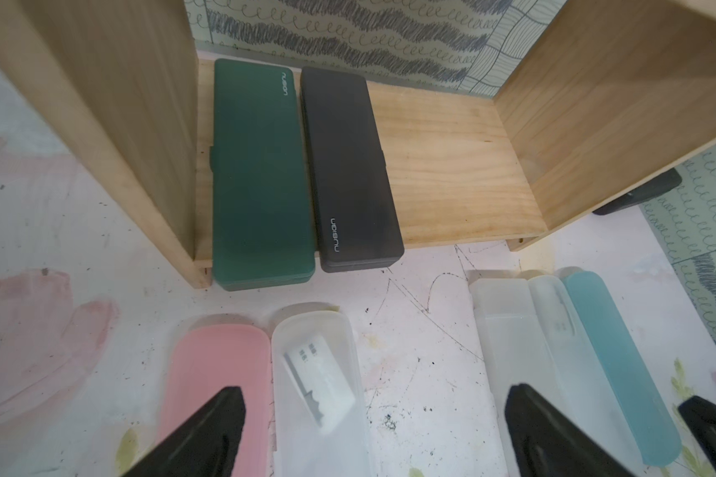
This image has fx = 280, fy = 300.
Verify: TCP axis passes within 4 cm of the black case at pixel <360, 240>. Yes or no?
Yes
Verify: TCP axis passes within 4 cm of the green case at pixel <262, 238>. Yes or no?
No
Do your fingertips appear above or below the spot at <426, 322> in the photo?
Below
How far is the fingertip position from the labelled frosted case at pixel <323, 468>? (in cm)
~19.7 cm
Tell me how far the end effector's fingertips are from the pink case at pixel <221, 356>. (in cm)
~19.2 cm
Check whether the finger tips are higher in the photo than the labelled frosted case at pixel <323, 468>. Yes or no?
Yes
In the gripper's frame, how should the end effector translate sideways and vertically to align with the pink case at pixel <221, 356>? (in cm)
12.8 cm left / 9.6 cm down
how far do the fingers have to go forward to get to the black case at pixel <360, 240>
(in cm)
~14.1 cm
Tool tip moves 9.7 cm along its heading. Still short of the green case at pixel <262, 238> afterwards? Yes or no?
Yes
